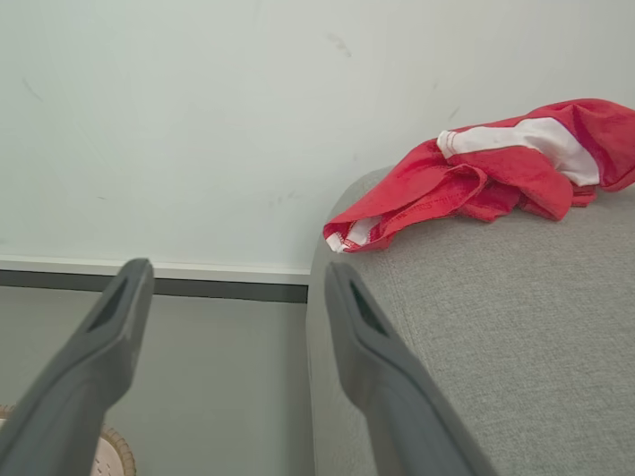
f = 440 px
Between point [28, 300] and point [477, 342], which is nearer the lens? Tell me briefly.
Point [477, 342] is in front.

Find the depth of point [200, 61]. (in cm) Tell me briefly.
Close to 55.6 cm.

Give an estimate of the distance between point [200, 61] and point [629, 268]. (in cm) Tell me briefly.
roughly 50.1 cm

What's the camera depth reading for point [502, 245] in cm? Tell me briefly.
Roughly 34.6 cm from the viewpoint.

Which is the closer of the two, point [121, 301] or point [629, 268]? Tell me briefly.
The closer one is point [121, 301].

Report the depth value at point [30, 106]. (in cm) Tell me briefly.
Close to 56.4 cm.

